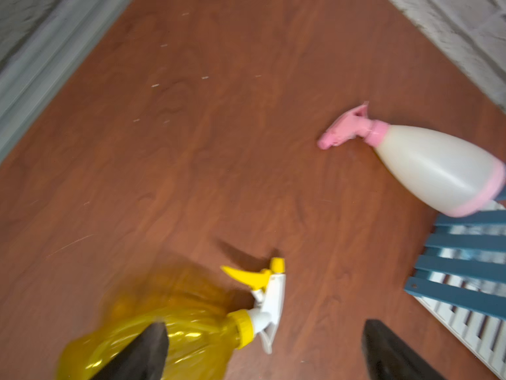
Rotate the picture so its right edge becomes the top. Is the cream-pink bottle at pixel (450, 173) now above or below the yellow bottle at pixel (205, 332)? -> above
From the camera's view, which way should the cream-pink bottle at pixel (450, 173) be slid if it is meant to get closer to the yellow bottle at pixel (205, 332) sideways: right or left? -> left
